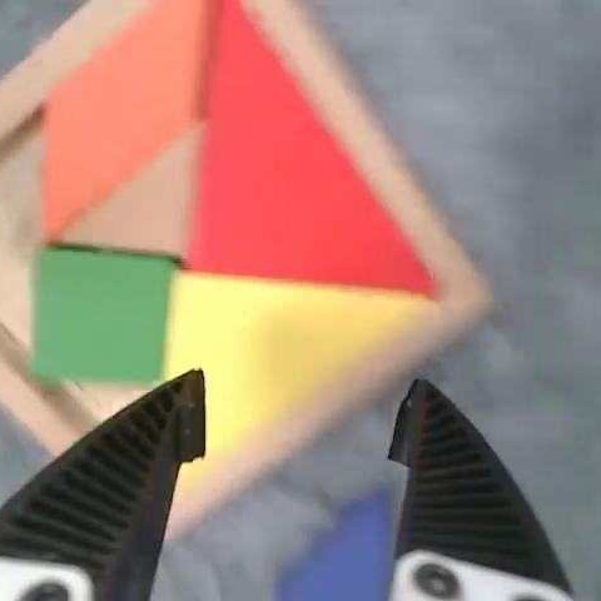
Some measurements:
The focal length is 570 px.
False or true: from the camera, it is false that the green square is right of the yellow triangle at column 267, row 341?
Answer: true
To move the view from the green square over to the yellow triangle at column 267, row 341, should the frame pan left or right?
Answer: right
